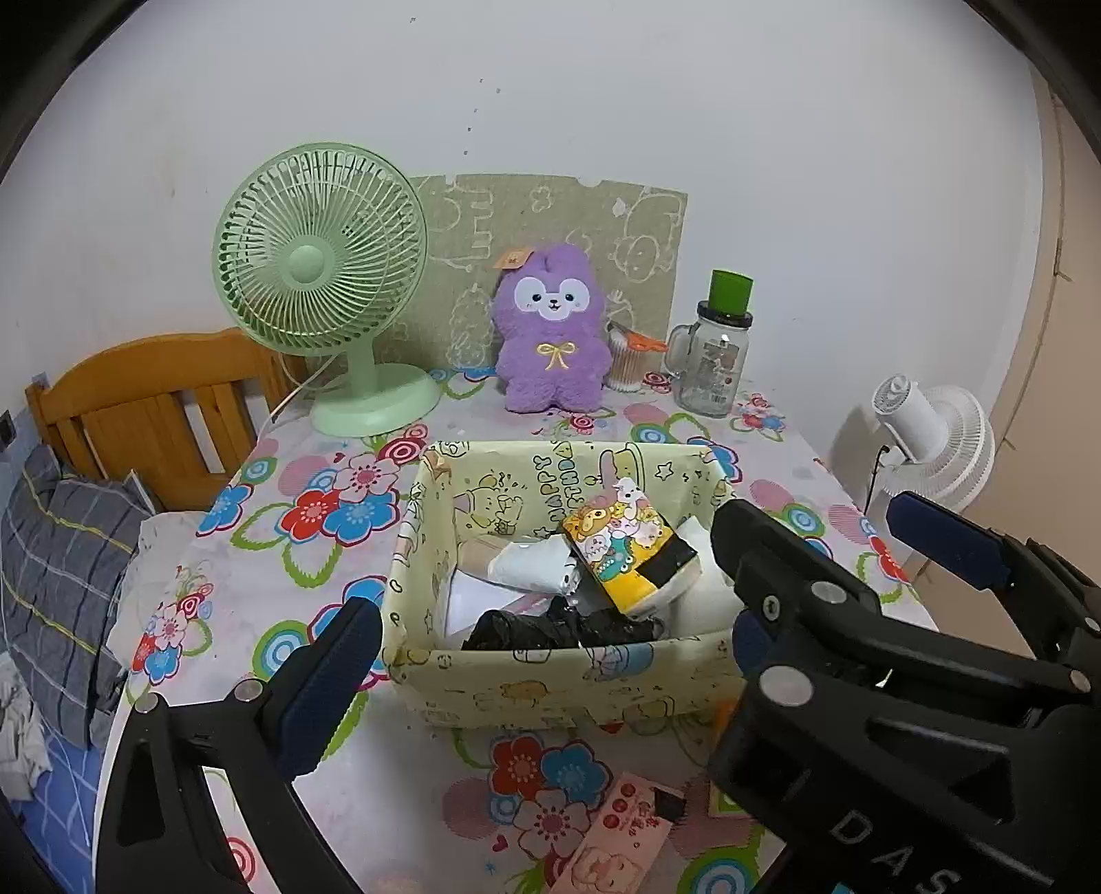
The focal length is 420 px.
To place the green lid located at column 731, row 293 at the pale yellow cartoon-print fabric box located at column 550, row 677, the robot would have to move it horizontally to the left in the image.
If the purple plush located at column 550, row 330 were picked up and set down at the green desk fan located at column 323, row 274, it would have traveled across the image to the left.
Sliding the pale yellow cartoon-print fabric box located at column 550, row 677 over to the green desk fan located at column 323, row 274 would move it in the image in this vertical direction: up.
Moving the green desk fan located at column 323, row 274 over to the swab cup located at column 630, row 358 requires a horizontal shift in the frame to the right.
